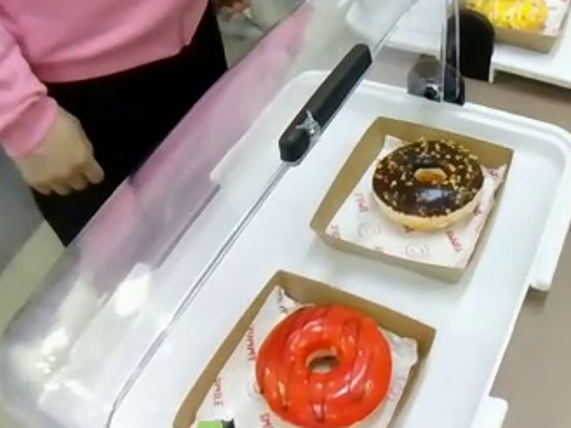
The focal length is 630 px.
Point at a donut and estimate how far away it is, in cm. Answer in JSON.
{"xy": [322, 361], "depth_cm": 43.3}
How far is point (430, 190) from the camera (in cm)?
51.1
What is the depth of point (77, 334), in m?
0.275
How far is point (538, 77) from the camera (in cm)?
62.9
